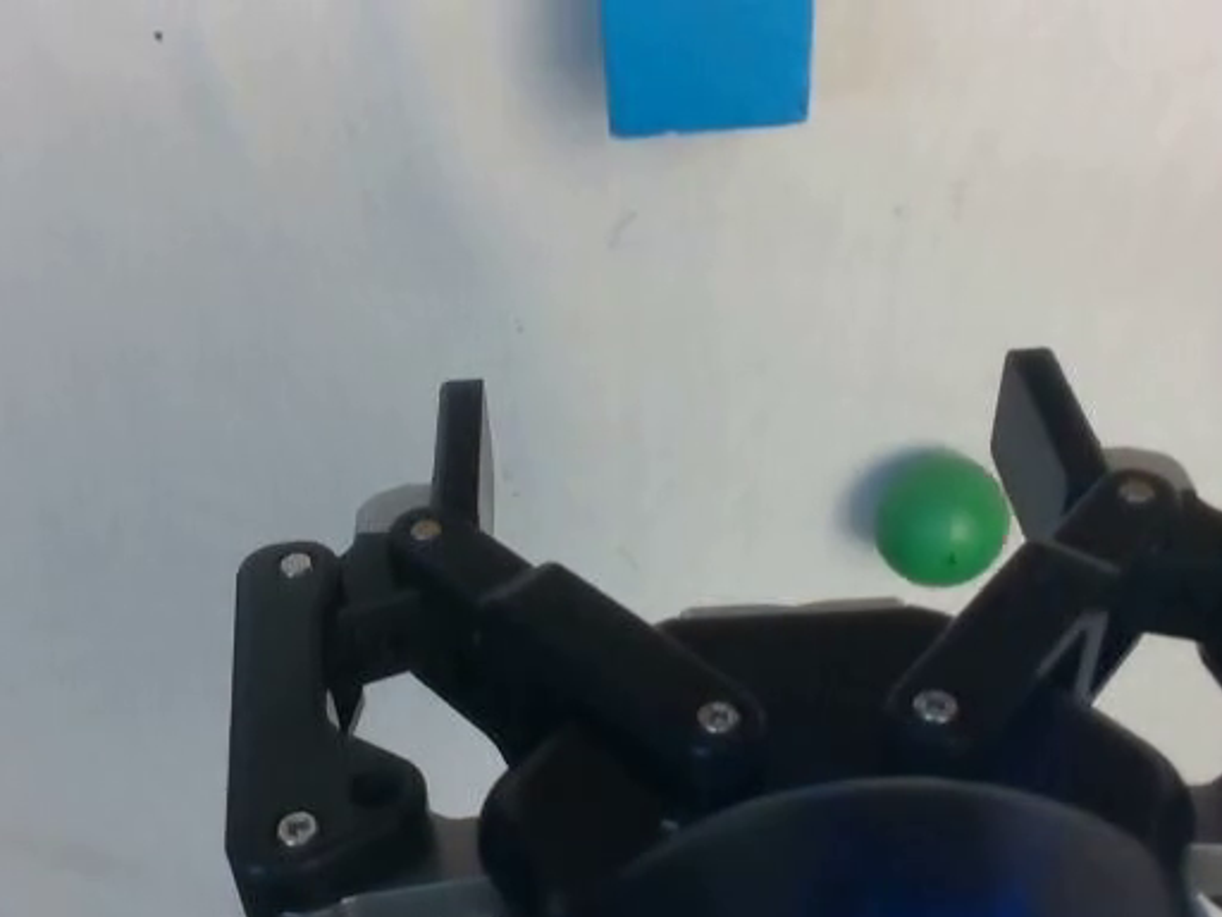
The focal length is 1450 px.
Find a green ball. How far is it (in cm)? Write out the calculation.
Location: (941, 514)
Endpoints: (906, 576), (979, 466)
Size in the image = √((979 − 906)² + (576 − 466)²) = 132 px
True size ≈ 4.2 cm
Depth = focal length × true size ÷ size in the image = 1450 × 4.2 ÷ 132 = 46.1 cm
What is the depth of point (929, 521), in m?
0.466
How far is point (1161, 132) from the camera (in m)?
0.418
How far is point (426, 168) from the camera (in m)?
0.422
